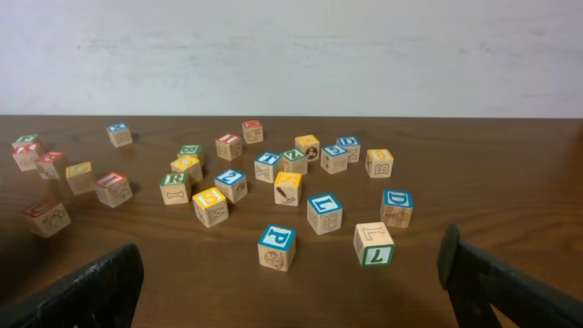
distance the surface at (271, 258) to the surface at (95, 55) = 558 mm
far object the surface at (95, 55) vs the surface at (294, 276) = The surface at (95, 55)
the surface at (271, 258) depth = 288 mm
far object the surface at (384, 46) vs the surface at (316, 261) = The surface at (384, 46)
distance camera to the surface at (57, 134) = 573 mm
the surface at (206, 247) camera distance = 322 mm
